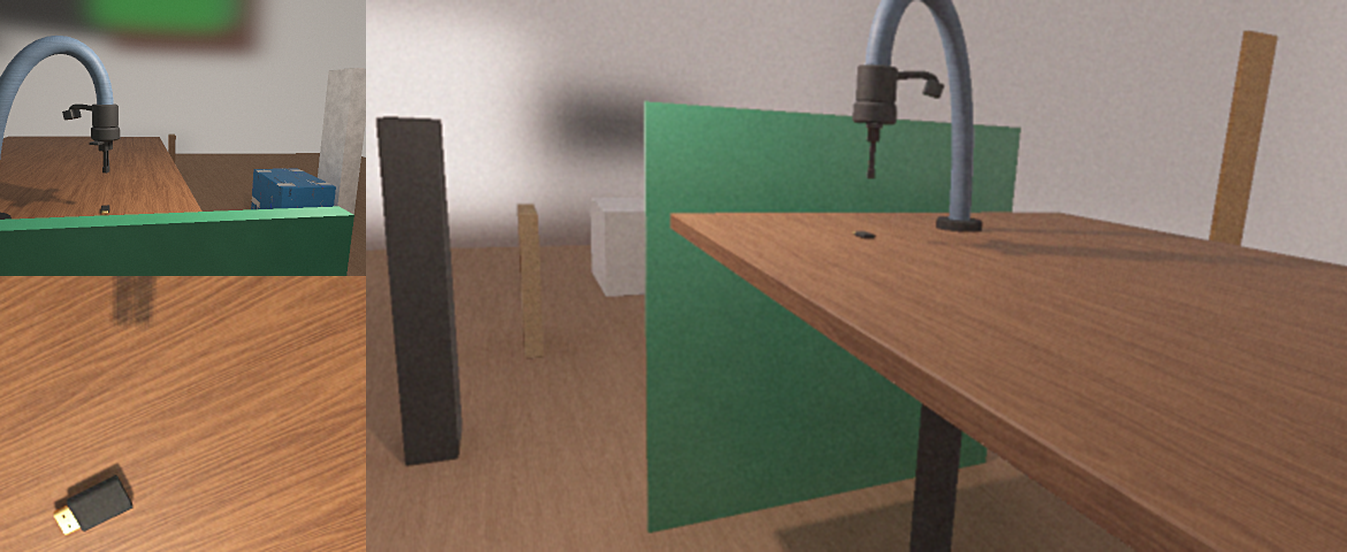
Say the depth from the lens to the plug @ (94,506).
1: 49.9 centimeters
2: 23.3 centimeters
2
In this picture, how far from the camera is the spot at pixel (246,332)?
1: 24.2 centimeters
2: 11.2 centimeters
1
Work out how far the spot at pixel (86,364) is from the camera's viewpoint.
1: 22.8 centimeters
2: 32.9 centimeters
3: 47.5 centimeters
1
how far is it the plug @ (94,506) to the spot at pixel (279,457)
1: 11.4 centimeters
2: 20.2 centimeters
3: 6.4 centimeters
1
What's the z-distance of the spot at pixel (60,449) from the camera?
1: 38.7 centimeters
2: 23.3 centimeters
2
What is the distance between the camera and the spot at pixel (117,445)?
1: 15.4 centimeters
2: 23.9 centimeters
2
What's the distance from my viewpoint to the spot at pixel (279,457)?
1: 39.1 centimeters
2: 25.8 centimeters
2
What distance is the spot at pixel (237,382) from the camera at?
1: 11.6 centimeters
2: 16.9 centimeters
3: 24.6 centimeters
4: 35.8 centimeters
3
